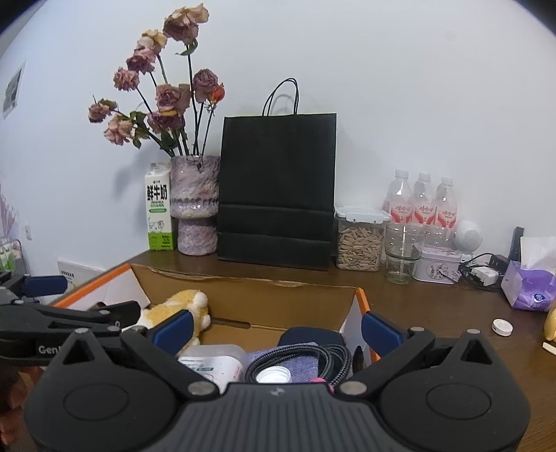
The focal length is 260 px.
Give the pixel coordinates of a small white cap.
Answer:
(502, 327)

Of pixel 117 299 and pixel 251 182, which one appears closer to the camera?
pixel 117 299

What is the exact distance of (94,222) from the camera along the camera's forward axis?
813 millimetres

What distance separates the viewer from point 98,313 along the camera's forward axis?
12.8 centimetres

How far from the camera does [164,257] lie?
592 millimetres

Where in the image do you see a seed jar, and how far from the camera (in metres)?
(360, 243), 0.521 metres

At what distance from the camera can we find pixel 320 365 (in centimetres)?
20.3

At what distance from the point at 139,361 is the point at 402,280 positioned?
506 millimetres

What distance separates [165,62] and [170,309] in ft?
2.50

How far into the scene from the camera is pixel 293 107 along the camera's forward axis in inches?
22.28

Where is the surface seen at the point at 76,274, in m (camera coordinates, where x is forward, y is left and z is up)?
(0.916, 0.927, -0.106)

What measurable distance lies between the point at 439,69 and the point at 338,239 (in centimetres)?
53.8

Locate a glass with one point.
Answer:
(403, 254)

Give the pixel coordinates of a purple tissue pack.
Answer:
(528, 289)

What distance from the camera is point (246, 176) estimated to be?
53.4cm

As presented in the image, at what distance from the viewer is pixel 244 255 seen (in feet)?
1.88

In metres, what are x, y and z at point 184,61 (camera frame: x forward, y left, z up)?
(0.576, 0.280, 0.564)

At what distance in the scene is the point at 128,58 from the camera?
34.0 centimetres

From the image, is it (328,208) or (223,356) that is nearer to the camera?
(223,356)

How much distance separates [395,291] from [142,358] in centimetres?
46.2

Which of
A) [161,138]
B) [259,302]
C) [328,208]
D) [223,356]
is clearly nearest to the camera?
[223,356]
